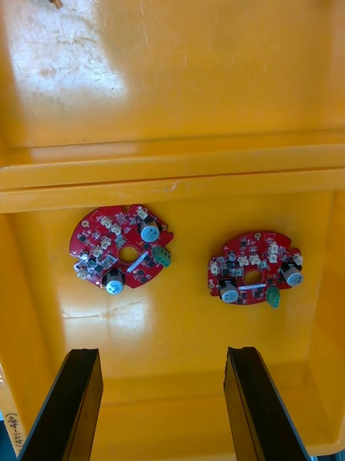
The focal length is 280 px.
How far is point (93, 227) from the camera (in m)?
0.248
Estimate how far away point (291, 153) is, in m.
0.184
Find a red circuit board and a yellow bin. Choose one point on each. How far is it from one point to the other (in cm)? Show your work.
Red circuit board: at (90, 235), depth ≈ 25.1 cm
Yellow bin: at (213, 122), depth ≈ 23.6 cm
Offset across the image ≈ 14.3 cm
Depth offset = 25.1 - 23.6 = 1.5 cm
Distance = sqrt(offset across the image^2 + depth offset^2) = sqrt(14.3^2 + 1.5^2) = 14.4 cm
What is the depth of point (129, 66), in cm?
21.8
